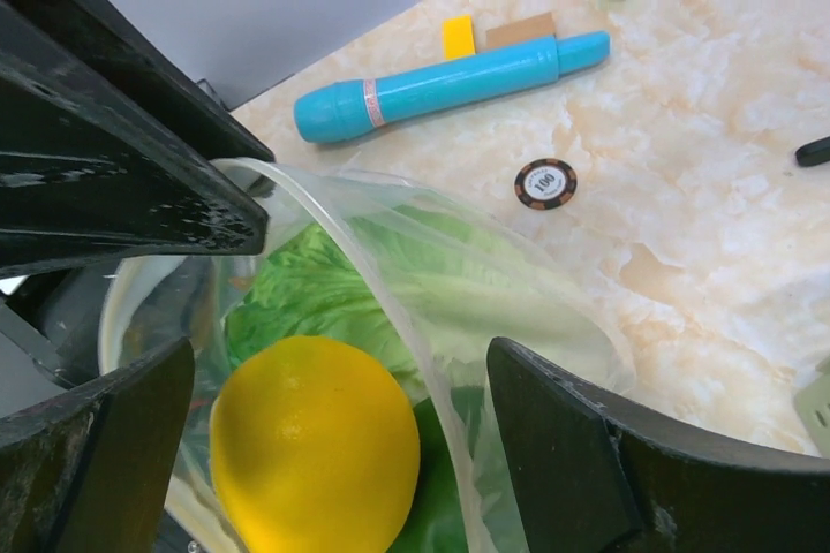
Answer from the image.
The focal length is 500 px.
Relative to my fingers, the round chip is on my right.
The blue pen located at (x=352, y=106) lies roughly 28.1 cm from the fingertips.
The forward distance from the fingertips along the gripper's pointing direction to the round chip is 18.4 cm.
